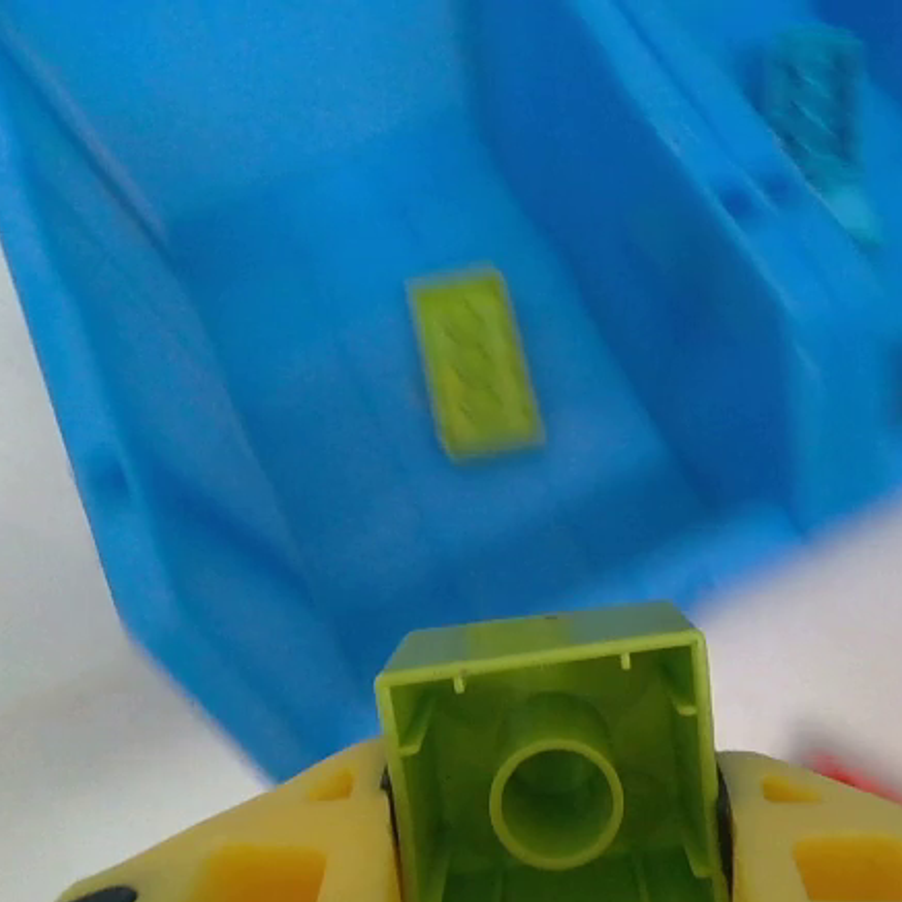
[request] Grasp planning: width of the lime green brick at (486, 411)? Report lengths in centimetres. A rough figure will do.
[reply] about 3 centimetres
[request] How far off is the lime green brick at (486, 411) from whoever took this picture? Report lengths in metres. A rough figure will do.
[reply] about 0.26 metres
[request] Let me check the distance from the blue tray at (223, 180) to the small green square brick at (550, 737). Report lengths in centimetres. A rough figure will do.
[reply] about 28 centimetres
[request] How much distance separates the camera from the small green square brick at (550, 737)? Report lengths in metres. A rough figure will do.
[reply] about 0.08 metres
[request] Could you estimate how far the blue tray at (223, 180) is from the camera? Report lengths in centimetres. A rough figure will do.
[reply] about 29 centimetres
